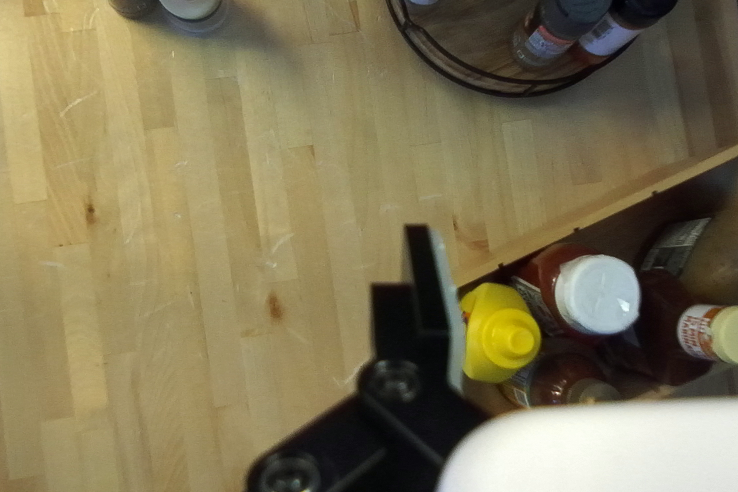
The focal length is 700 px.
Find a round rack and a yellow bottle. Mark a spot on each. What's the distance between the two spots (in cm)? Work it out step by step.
Round rack: at (457, 31), depth ≈ 59.7 cm
Yellow bottle: at (501, 335), depth ≈ 45.8 cm
Difference in the image plane ≈ 24.2 cm
Depth difference = 59.7 - 45.8 = 13.9 cm
Total distance = √(difference in the image plane² + depth difference²) = √(24.2² + 13.9²) = 27.9 cm
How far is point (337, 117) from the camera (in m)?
0.609
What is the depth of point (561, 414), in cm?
9.4
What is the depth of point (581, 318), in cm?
45.4
